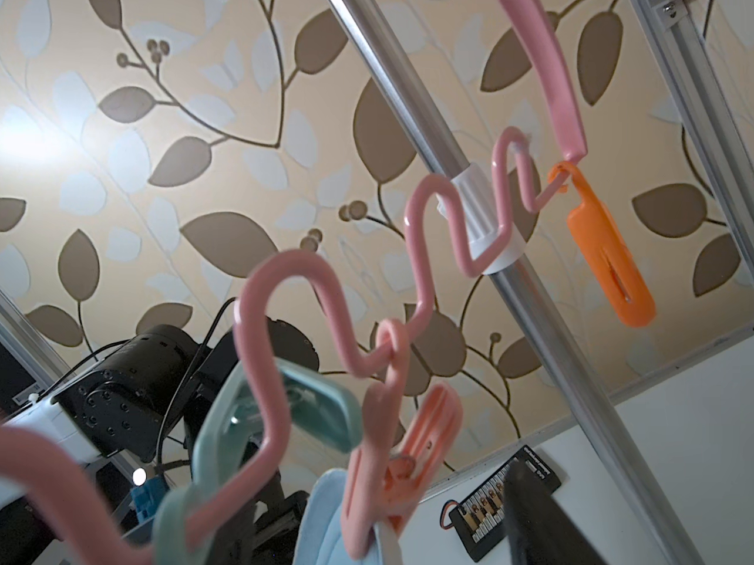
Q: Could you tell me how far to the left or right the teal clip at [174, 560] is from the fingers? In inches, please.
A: left: 1.3 inches
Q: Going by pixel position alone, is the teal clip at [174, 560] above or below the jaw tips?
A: below
